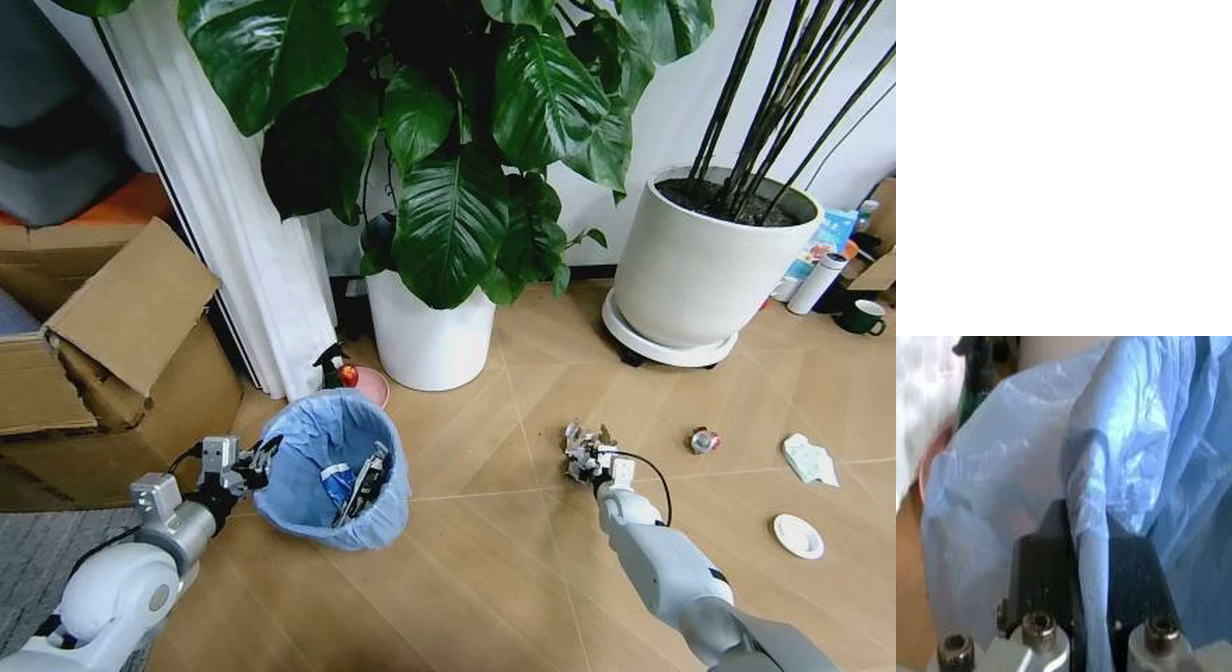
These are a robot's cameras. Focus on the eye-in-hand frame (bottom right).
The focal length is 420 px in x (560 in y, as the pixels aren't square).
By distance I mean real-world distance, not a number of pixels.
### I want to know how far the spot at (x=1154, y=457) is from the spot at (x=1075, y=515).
Close to 2.3 inches.

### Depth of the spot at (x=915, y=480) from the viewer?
I'd say 21.6 inches.

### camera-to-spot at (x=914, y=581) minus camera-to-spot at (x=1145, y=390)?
About 13.2 inches further away.

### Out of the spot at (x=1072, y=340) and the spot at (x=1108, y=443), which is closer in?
Looks like the spot at (x=1108, y=443).

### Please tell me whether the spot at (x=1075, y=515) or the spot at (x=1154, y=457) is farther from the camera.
The spot at (x=1154, y=457) is further away.

